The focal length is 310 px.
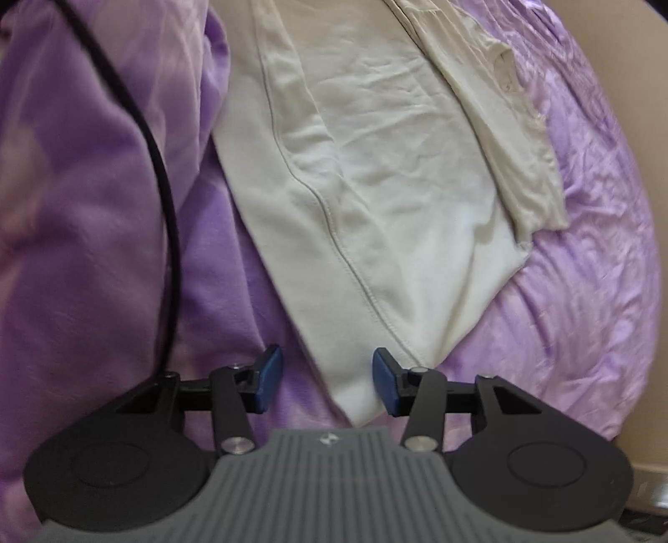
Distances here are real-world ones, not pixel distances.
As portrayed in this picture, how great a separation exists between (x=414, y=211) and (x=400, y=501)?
260mm

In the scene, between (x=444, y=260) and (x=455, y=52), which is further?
(x=455, y=52)

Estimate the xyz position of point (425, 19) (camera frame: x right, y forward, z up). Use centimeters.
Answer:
(15.1, 34.9, 41.6)

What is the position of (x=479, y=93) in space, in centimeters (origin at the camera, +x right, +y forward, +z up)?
(23.1, 38.2, 29.2)

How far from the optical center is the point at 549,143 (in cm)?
44.6

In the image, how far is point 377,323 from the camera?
18.3cm

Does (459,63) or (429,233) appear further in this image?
(459,63)

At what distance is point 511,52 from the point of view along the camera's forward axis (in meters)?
0.414

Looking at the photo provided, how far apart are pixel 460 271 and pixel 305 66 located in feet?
0.817

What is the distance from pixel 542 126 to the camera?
1.452 ft

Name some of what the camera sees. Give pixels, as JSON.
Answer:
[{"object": "beige wall", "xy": [643, 167]}, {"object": "black cable", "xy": [167, 201]}]

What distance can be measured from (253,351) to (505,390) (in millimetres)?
125

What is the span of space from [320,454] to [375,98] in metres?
0.331

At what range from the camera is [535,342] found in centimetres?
26.7

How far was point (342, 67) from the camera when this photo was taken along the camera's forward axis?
0.274 meters

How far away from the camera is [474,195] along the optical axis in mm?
330

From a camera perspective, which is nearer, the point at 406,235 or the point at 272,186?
the point at 272,186

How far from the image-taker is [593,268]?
420mm
